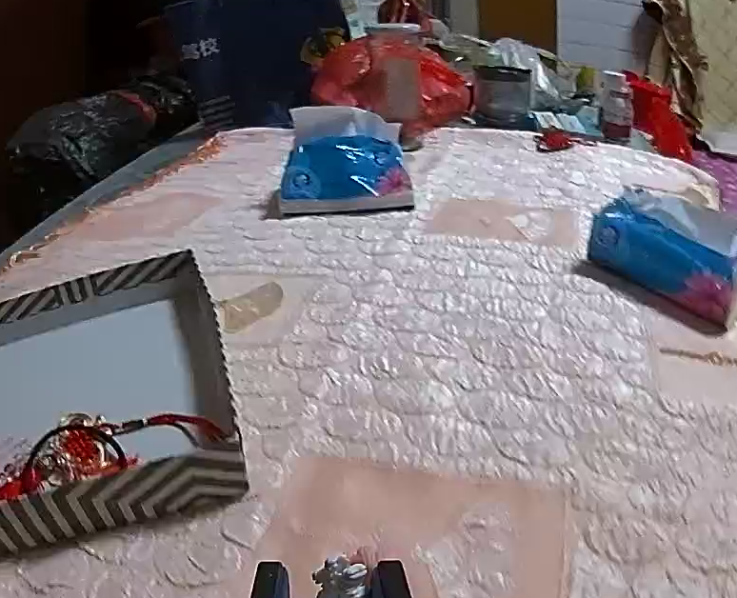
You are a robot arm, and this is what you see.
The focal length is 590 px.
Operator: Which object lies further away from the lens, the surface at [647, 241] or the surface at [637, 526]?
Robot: surface at [647, 241]
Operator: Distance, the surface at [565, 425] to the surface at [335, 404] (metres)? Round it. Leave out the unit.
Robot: 0.13
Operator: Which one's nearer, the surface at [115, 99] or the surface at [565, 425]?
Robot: surface at [565, 425]
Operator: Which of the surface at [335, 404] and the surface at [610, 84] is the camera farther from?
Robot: surface at [610, 84]
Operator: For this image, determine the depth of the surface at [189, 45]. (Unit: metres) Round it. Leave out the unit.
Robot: 0.89
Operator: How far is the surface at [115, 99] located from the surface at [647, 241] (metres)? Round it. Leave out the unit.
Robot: 1.02
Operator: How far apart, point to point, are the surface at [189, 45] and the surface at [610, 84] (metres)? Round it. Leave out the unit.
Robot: 0.69
